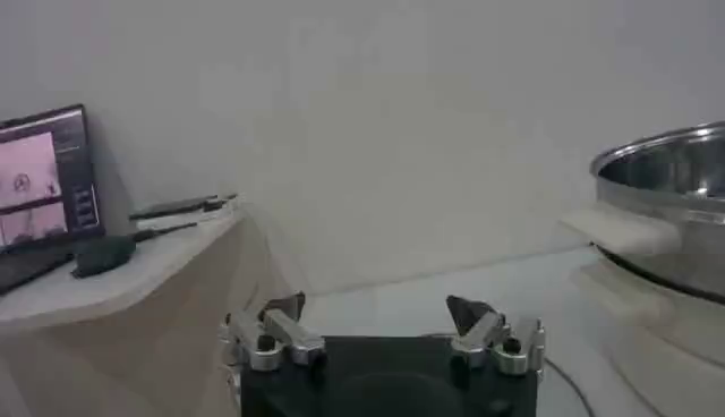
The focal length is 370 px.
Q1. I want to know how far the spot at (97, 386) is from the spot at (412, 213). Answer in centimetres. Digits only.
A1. 83.8

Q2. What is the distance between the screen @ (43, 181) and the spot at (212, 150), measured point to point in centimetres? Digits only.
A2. 31.6

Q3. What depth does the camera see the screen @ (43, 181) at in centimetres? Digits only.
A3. 68.7

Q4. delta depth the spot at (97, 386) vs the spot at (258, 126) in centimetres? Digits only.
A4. 18.9

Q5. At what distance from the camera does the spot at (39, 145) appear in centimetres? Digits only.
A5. 68.9

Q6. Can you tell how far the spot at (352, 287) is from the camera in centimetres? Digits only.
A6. 74.0

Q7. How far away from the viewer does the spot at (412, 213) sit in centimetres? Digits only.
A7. 68.9

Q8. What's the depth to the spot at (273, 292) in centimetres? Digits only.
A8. 75.9

